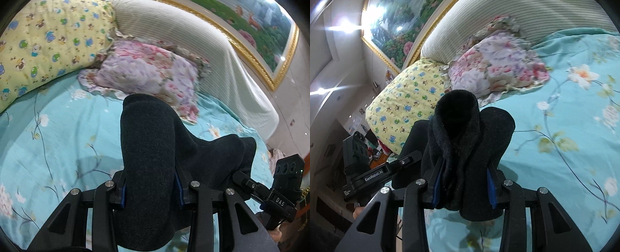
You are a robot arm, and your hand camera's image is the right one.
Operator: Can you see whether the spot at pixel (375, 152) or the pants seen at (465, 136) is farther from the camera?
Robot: The spot at pixel (375, 152)
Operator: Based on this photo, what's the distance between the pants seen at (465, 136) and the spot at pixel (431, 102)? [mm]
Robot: Approximately 503 millimetres
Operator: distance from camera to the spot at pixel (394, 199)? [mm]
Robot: Approximately 60 millimetres
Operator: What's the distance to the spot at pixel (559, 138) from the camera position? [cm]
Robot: Approximately 17.5 centimetres
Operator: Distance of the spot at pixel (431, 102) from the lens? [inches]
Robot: Approximately 22.3 inches
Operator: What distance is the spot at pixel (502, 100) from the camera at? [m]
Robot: Approximately 0.366 metres
